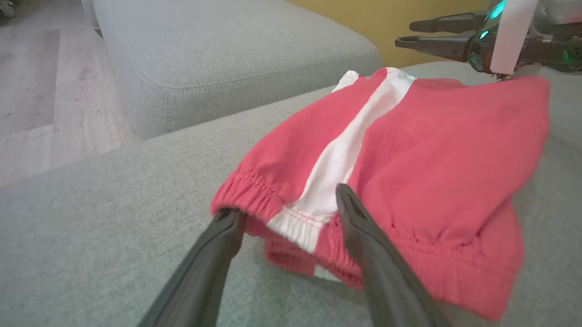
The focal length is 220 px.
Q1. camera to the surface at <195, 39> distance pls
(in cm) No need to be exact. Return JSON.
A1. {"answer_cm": 38}

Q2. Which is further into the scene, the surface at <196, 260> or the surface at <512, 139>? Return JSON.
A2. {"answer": "surface at <512, 139>"}

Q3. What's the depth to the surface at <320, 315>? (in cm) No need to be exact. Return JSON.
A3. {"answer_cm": 10}

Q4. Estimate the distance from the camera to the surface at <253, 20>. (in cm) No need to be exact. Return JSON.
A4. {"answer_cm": 46}

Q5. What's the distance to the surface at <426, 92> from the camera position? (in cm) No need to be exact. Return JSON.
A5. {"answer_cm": 22}

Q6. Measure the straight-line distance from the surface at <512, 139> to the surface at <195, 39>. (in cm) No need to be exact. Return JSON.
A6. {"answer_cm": 45}

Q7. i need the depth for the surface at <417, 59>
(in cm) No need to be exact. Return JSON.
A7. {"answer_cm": 55}

